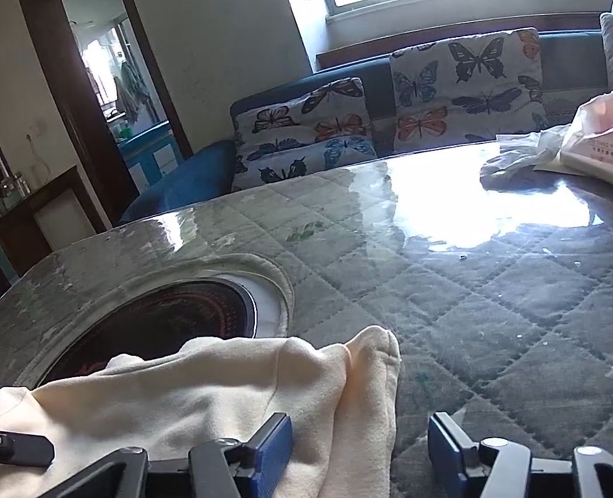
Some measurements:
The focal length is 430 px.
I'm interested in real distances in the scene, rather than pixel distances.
Distance, pixel (520, 58) to pixel (297, 2)?
~110 centimeters
Could you estimate how much farther pixel (325, 83) is from the camera than pixel (367, 421)?
~165 centimeters
depth of pixel (242, 269)
~37 centimeters
How far does pixel (545, 327) lie from the point of view of this shot?
~19 centimeters
Which of these two is further from the camera: pixel (520, 58), pixel (483, 13)?
pixel (483, 13)
Report the depth value at pixel (297, 2).
~190 centimeters
